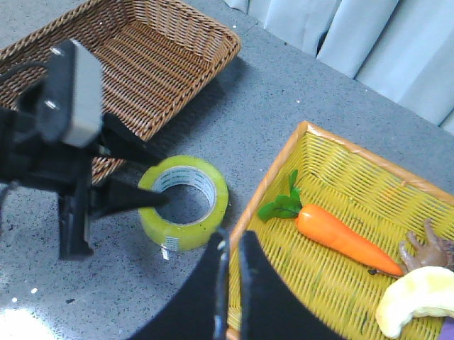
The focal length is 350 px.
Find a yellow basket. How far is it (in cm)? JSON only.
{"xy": [381, 201], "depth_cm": 47.0}
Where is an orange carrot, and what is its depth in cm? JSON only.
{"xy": [316, 223], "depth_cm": 42.2}
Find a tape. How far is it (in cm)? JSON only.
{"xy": [179, 170], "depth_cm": 44.6}
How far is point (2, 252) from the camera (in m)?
0.403
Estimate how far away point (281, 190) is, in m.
0.451
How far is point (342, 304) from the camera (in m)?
0.411
